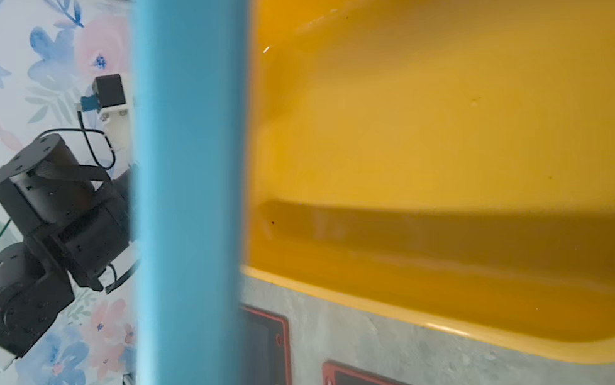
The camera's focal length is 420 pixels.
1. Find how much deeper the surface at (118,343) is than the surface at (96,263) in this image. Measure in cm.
49.9
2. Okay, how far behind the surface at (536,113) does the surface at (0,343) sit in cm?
5.1
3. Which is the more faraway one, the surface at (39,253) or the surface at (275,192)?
surface at (275,192)
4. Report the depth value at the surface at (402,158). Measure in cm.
35.1
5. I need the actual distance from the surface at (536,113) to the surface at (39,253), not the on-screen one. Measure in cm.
37.3
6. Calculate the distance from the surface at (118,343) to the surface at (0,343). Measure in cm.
56.0
